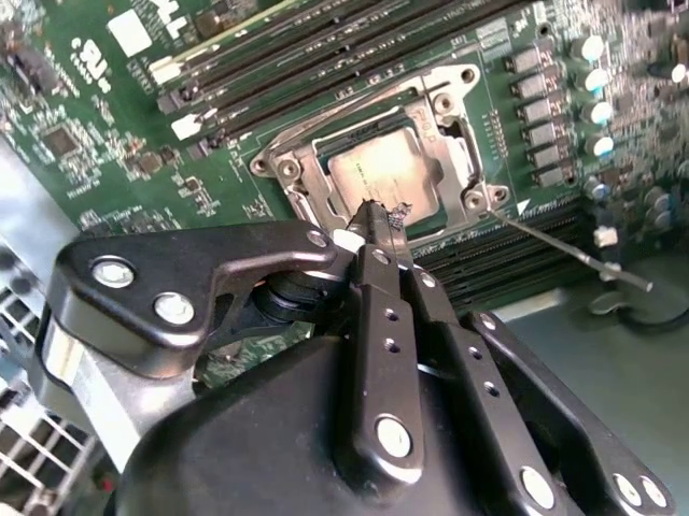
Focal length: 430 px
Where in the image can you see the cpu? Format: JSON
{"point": [380, 177]}
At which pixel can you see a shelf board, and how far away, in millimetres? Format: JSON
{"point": null, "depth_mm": null}
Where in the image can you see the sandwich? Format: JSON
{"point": null}
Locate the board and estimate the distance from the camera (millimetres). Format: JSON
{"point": [109, 117], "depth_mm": 178}
